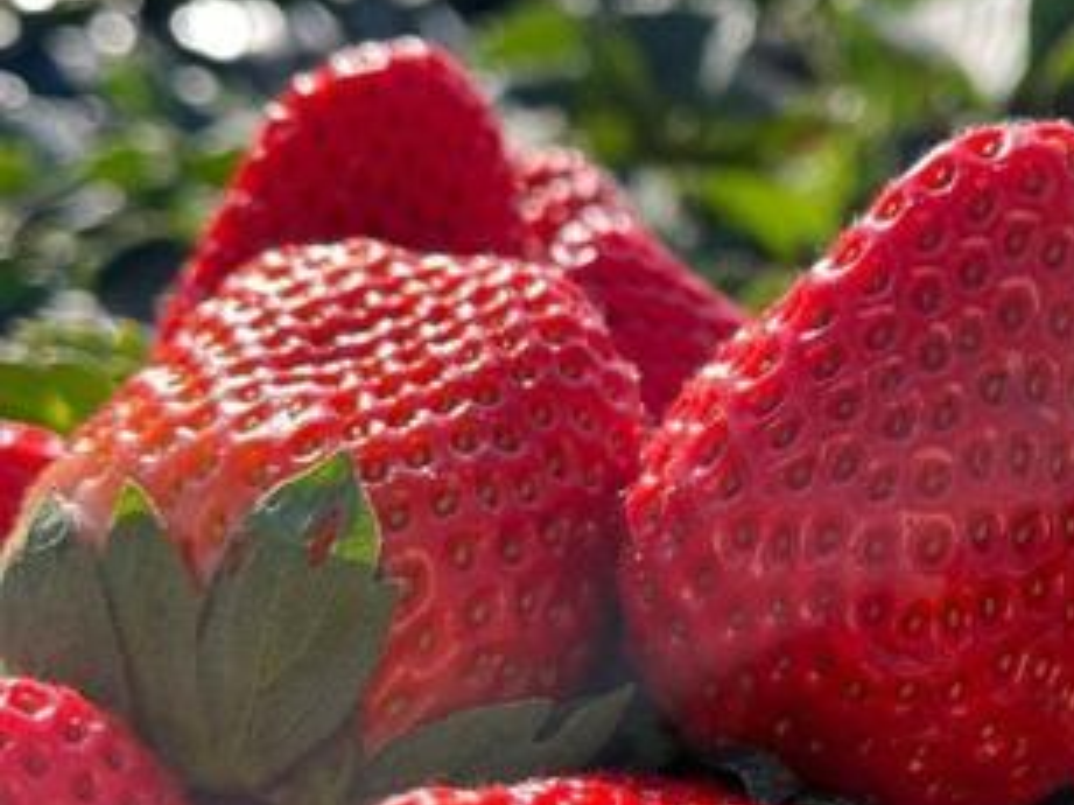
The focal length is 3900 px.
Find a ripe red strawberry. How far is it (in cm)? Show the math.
Position in the image: (921, 495)
Edges: (823, 782), (1047, 124)
Span in the image = √((1047 - 823)² + (782 - 124)²) = 695 px
Physical span ≈ 4.6 cm
Depth = focal length × physical span / span in the image = 3900 × 4.6 / 695 = 25.8 cm
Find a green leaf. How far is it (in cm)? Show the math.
Position in the image: (292, 628)
Edges: (243, 789), (344, 453)
Span in the image = √((344 - 243)² + (789 - 453)²) = 351 px
Physical span ≈ 2.2 cm
Depth = focal length × physical span / span in the image = 3900 × 2.2 / 351 = 24.4 cm
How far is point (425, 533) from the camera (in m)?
0.255
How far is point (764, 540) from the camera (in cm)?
25.6
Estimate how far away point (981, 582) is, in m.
0.256
